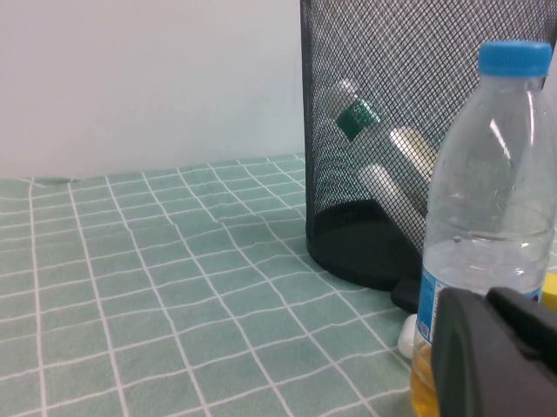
The range from the camera to the spot at pixel x=80, y=172 is 684 mm.
The distance from the camera to the spot at pixel x=415, y=250 is 455 mm.
From where the picture was taken, the spot at pixel x=283, y=340 is about 391 mm away.
Depth-wise, of the spot at pixel x=55, y=379 and the spot at pixel x=394, y=321, the nearer is the spot at pixel x=55, y=379.
Relative to the camera, the spot at pixel x=176, y=386 sits at a depth of 348 mm.
Between the spot at pixel x=392, y=307 and the spot at pixel x=176, y=386, the distance is 184 mm.
Seen from the camera, the spot at pixel x=392, y=307 lies at a depth of 429 mm.
